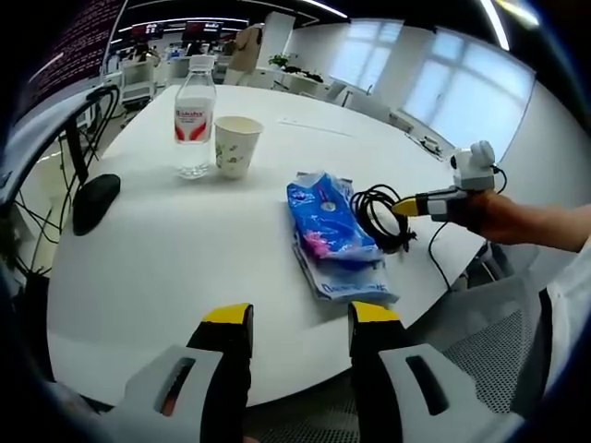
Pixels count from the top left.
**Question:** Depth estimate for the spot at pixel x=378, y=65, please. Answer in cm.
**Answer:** 242.6 centimetres.

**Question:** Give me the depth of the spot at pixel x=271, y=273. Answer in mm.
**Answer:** 192 millimetres.

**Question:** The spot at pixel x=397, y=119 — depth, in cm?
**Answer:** 207.8 centimetres.

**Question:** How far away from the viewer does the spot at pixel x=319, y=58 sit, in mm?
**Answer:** 3518 millimetres.

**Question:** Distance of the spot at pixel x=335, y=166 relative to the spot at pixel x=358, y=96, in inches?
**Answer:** 63.0 inches.

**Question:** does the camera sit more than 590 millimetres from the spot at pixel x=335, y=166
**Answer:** No.

